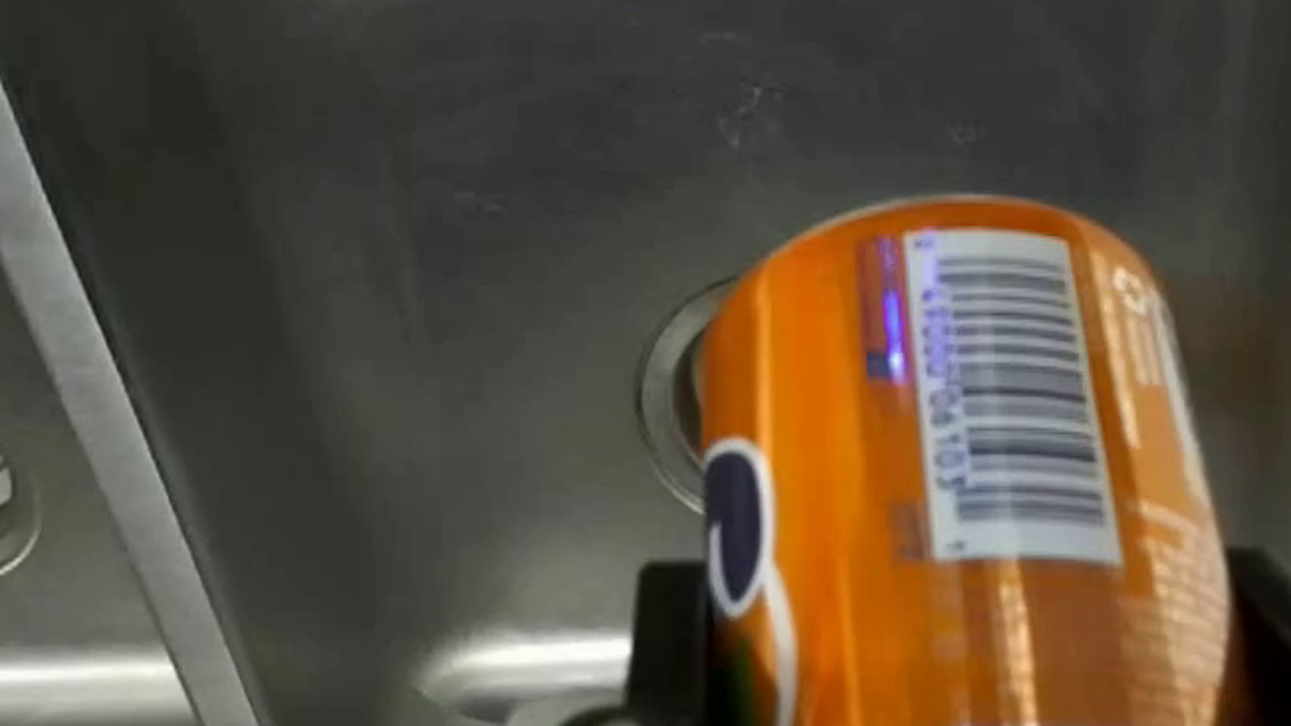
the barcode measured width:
0.7 inches
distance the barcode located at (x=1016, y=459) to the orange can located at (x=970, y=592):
0.6 inches
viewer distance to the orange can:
5.3 inches
